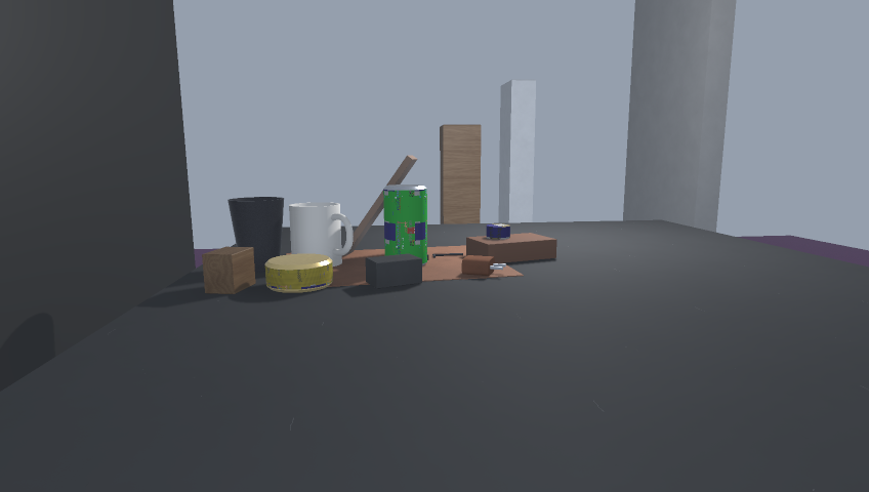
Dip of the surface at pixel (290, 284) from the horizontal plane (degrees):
89 degrees
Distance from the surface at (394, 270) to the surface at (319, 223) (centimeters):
17.2 cm
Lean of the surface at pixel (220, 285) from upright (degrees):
0 degrees
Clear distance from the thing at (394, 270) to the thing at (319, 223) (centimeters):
9.0 cm
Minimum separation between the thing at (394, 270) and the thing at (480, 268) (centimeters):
7.0 cm
